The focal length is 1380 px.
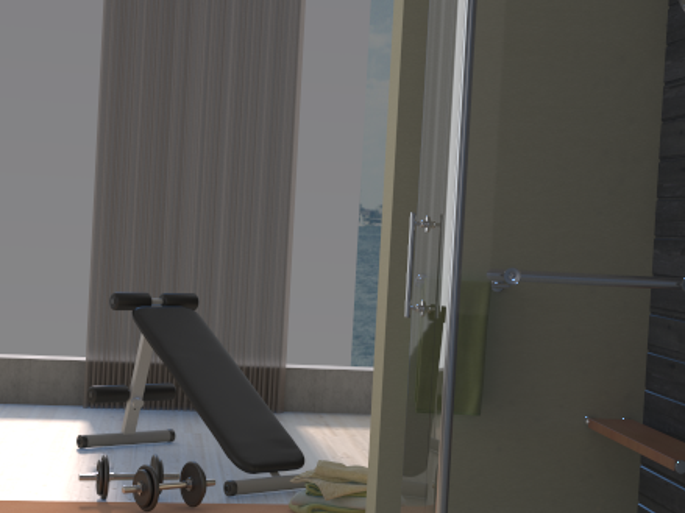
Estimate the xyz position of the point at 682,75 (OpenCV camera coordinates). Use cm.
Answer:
(90, -48, 362)

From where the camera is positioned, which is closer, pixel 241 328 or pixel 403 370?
pixel 403 370

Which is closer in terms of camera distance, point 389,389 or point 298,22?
point 389,389

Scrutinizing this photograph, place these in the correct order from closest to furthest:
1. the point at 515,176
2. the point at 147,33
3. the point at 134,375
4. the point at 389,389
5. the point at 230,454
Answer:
the point at 515,176, the point at 389,389, the point at 230,454, the point at 134,375, the point at 147,33

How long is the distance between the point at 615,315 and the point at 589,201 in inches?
12.2

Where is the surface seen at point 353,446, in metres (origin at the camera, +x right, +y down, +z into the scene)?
(0.06, 0.96, 7.00)

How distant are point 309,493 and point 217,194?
3.15 m

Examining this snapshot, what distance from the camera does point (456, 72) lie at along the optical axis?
3.63m

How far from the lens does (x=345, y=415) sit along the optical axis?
813cm

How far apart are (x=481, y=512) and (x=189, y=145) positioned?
4.74 m

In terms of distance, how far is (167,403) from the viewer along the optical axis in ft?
26.2

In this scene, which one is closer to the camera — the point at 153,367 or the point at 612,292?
the point at 612,292

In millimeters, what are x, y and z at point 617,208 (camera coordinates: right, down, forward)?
(725, -128, 3612)

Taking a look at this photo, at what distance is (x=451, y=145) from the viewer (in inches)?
143

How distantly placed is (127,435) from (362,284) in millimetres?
32760

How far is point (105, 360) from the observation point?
795 centimetres

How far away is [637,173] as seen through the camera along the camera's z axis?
3615 mm

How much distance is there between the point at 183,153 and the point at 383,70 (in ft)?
104

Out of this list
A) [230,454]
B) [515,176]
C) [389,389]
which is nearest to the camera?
[515,176]

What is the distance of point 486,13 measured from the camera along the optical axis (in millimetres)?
3551

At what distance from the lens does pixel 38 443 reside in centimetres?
669

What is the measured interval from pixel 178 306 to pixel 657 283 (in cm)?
338

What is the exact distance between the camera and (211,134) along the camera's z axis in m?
7.99
